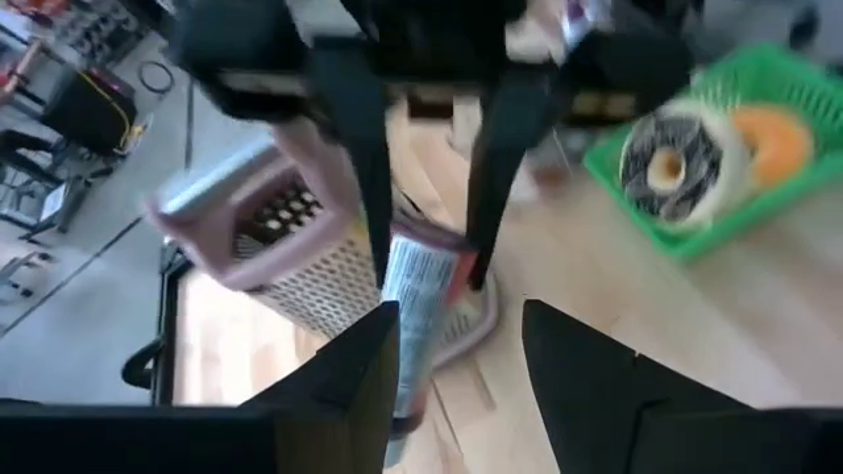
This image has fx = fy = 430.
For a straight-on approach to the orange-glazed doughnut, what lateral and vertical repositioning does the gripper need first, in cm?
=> Right: 24 cm; up: 2 cm
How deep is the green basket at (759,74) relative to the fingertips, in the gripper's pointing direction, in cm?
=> Approximately 25 cm
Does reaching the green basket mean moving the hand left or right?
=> Right
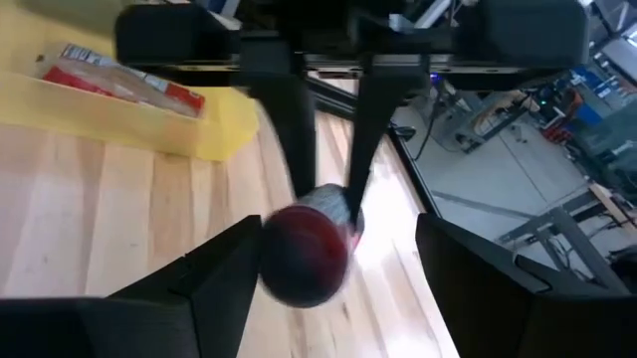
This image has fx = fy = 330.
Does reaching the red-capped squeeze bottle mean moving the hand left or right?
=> Left
